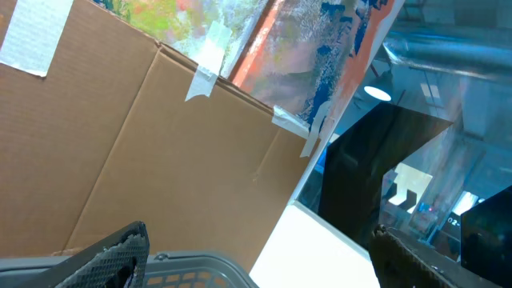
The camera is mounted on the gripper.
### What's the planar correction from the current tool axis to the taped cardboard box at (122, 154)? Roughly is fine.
Go 25 centimetres left and 15 centimetres down.

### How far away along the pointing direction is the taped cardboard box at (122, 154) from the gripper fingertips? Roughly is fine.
Close to 34 centimetres.

